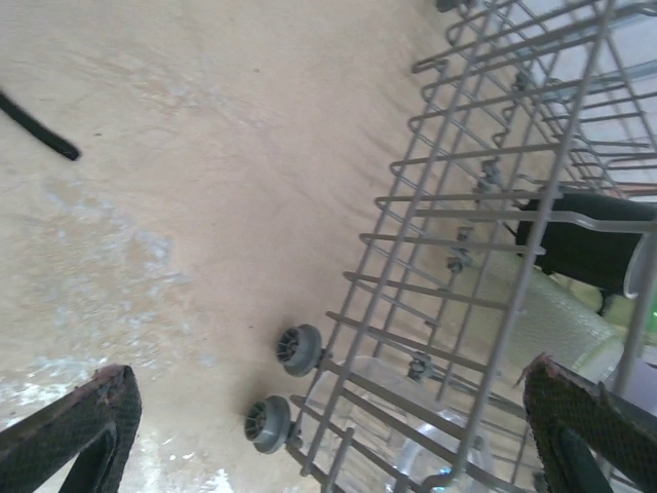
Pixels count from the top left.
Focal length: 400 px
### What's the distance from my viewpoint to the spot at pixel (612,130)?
About 53.9 cm.

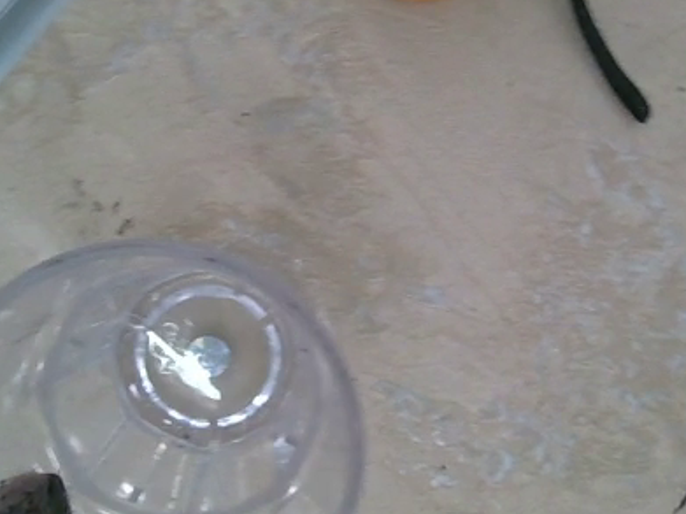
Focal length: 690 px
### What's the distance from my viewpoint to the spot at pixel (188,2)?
About 21.3 cm.

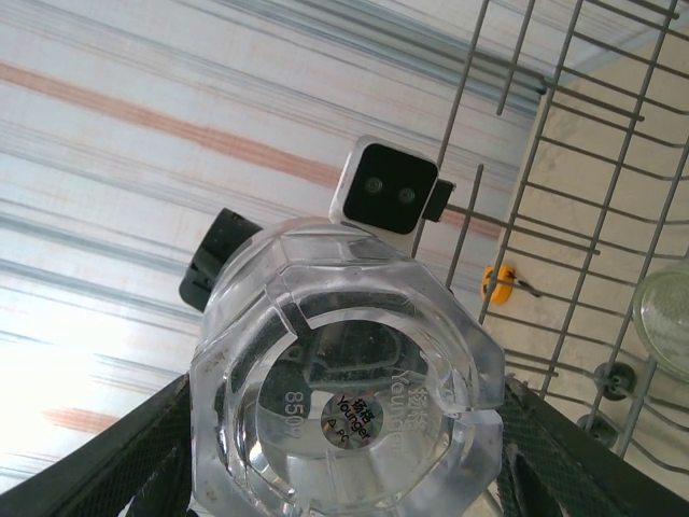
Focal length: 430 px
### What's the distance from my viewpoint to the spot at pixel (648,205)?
About 42.6 cm.

